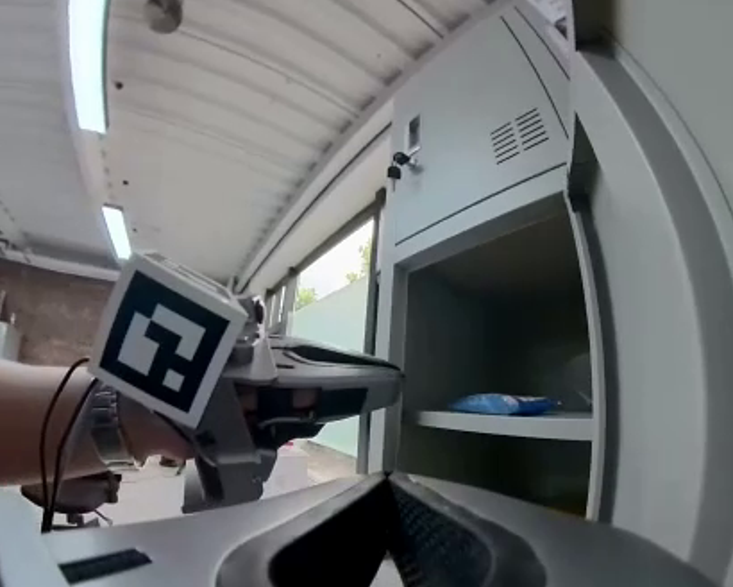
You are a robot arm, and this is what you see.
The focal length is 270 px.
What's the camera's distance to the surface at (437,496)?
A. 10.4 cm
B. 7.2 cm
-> B
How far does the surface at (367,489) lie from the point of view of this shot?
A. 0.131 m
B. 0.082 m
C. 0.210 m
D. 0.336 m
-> B
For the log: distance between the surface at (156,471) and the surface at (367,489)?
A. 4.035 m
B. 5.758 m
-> A
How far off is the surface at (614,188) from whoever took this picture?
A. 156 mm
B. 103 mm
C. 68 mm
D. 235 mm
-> B
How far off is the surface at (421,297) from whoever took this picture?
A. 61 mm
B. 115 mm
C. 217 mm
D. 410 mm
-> D
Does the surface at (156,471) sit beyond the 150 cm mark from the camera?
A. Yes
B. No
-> A
